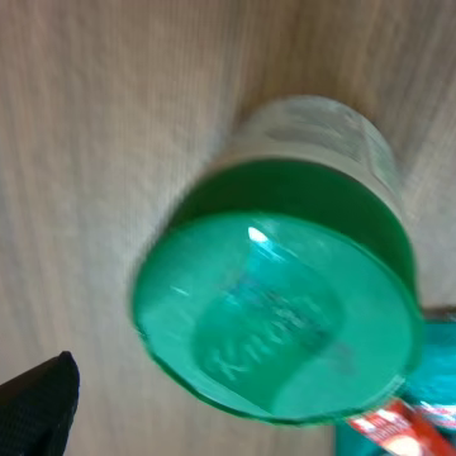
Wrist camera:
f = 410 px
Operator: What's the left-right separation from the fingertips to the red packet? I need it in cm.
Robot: 5.6cm to the right
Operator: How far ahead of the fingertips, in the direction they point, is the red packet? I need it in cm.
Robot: About 6.6cm
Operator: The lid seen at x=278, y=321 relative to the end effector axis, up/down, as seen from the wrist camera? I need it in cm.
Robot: 1.8cm up
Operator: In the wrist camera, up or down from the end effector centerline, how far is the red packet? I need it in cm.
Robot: 9.6cm down
